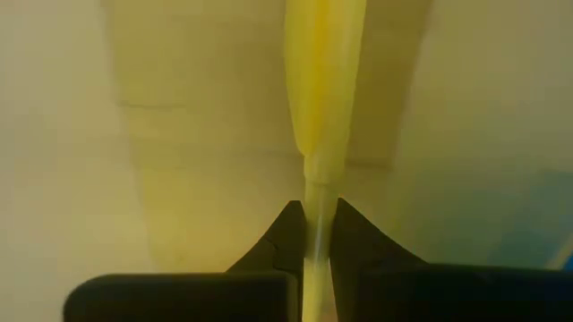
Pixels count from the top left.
In this picture, how far from the camera is the yellow marker near [320, 98]? 3.8 inches.
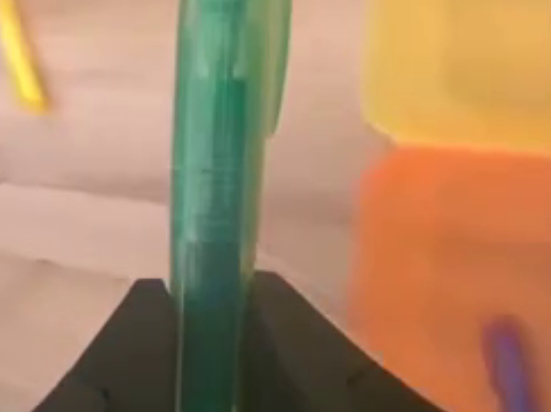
In this picture, how far from the camera is the green marker near [214, 179]? 3.6 inches.
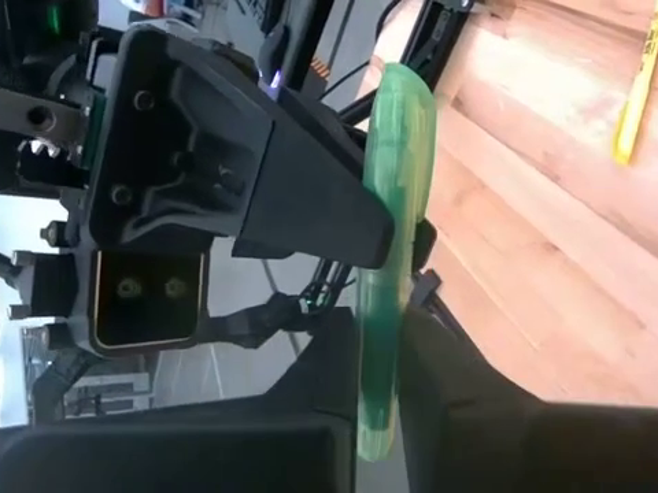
In this picture, how far from the camera is the yellow marker near [639, 84]? 14.4 inches.
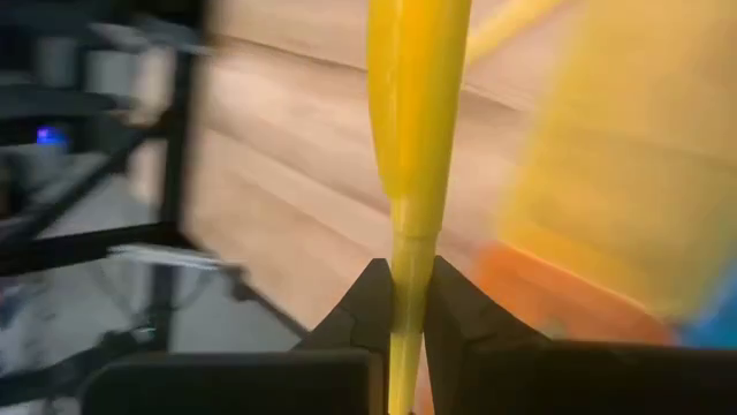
In this picture, how far from the camera is the spot at [211, 331]? 25.4 inches.
